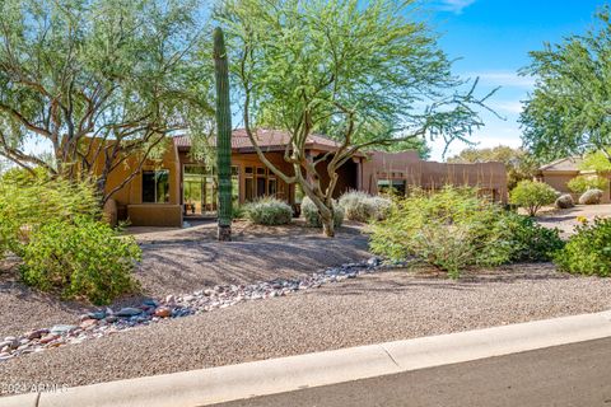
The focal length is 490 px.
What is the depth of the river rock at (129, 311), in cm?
670.7
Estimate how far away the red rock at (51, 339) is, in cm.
571.7
